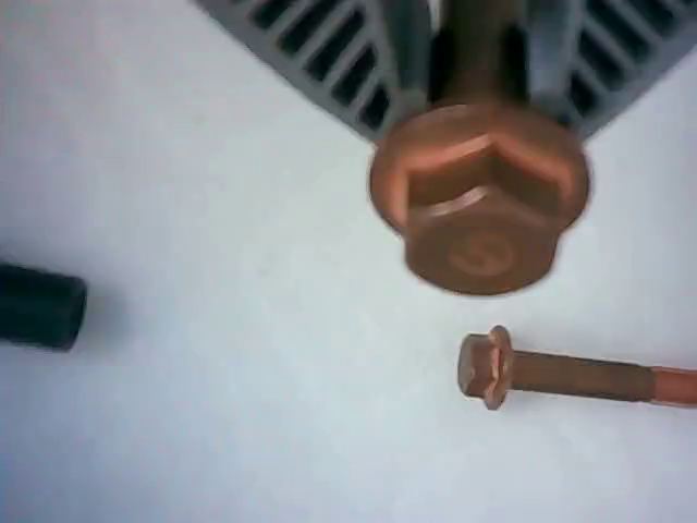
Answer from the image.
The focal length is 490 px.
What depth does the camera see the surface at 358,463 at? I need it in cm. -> 27.8 centimetres.
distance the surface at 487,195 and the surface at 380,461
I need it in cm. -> I get 24.4 centimetres.
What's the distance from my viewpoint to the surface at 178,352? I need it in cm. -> I'd estimate 30.0 centimetres.
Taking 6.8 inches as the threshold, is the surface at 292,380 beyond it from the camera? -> yes
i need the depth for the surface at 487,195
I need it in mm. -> Estimated at 63 millimetres.
